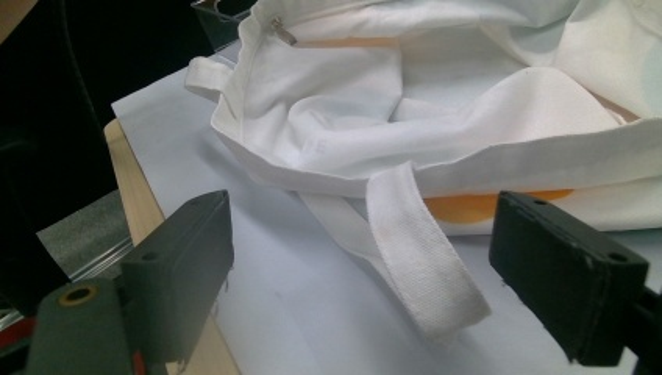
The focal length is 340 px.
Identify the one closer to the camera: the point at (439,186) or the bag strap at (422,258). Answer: The bag strap at (422,258).
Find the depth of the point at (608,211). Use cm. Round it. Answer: 17 cm.
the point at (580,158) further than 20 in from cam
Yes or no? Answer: No.
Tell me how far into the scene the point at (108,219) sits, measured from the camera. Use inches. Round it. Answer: 49 in.
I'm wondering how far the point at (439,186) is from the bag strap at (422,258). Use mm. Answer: 75 mm.
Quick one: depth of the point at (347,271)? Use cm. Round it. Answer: 20 cm.
